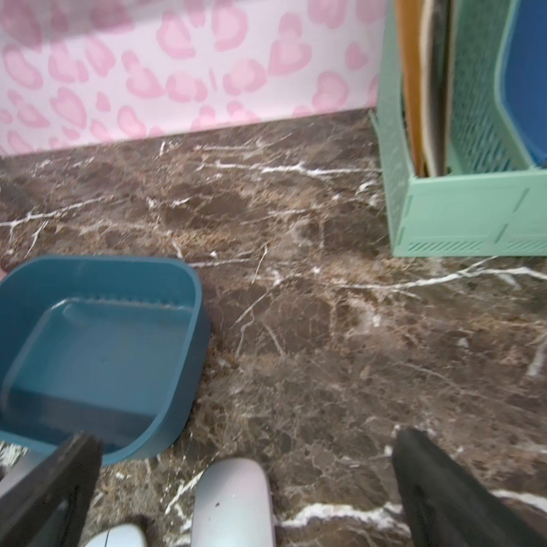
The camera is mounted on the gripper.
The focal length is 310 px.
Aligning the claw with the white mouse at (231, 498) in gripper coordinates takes 0.3 inches left and 5.5 inches down.
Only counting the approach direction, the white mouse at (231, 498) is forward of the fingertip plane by 2.5 inches.
